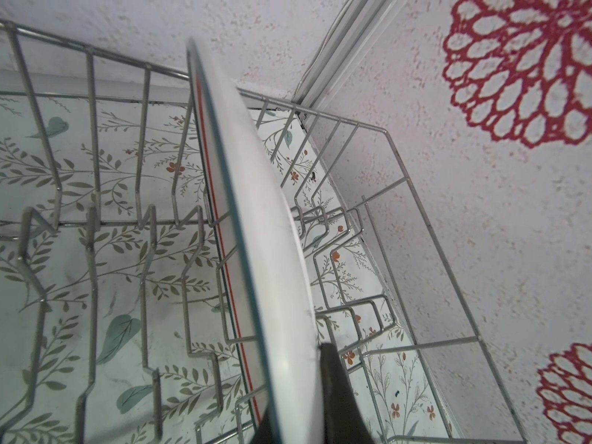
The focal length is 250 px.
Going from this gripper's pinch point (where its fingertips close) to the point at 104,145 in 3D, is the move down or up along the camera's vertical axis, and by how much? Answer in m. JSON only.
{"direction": "up", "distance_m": 0.113}

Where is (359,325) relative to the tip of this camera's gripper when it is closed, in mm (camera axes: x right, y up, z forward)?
(70, -67, 198)

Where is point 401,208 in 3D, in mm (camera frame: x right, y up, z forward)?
(163, 19, 370)

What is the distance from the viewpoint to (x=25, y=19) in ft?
0.723

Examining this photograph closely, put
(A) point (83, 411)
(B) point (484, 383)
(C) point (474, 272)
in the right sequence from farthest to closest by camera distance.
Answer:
(B) point (484, 383)
(C) point (474, 272)
(A) point (83, 411)

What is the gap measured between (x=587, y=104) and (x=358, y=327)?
304 millimetres

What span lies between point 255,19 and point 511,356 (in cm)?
50.6

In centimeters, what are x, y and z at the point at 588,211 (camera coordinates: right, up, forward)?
(28.8, 1.0, 22.3)

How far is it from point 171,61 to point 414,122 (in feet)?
1.034

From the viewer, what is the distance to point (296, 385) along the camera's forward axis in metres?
0.052

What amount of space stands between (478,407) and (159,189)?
1.611 feet

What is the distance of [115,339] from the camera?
18.4cm

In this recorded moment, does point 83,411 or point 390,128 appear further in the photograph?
point 390,128

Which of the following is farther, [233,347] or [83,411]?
[233,347]

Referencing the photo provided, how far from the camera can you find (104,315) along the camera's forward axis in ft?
0.612

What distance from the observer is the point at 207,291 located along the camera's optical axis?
22.5cm

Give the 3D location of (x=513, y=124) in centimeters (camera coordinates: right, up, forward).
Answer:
(23.7, 9.9, 25.1)

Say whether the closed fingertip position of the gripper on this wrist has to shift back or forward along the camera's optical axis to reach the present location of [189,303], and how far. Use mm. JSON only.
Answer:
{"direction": "forward", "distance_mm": 120}

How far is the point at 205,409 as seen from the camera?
0.192m

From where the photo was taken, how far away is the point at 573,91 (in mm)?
213

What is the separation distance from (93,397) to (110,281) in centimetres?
6.9

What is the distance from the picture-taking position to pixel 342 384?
71mm

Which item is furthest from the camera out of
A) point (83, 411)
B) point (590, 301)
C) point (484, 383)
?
point (484, 383)

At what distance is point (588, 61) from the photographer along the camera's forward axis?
20.3 cm

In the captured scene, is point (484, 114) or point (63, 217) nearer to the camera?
point (63, 217)

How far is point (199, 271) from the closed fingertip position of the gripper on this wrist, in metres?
0.161

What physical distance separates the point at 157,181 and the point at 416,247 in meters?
0.344
